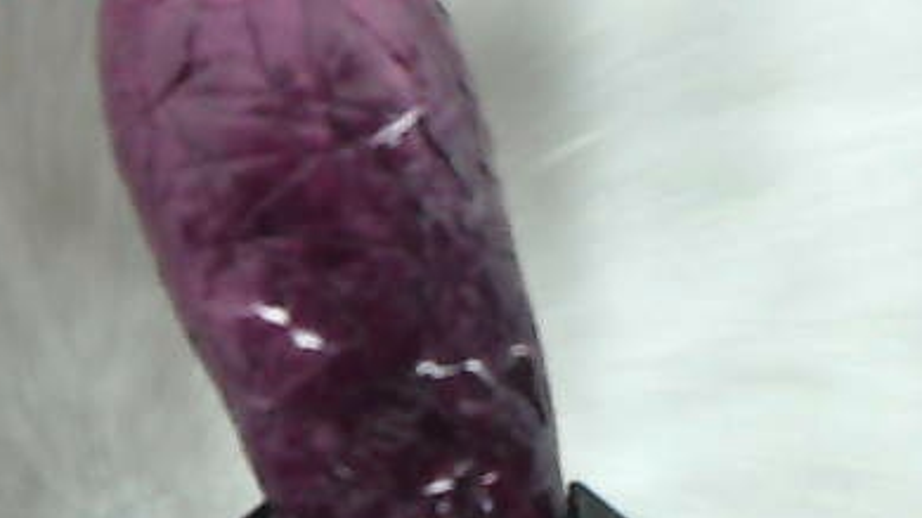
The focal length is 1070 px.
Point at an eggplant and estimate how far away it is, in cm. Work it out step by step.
Position in the image: (372, 422)
Edge pixels: (239, 430), (533, 325)
Span in pixels = sqrt((533 - 239)**2 + (430 - 325)**2) = 312 px
Actual span ~ 3.0 cm
Depth = focal length * actual span / span in pixels = 1070 * 3.0 / 312 = 10.3 cm
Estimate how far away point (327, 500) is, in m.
0.102
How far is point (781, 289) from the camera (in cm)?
21.3
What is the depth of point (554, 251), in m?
0.200
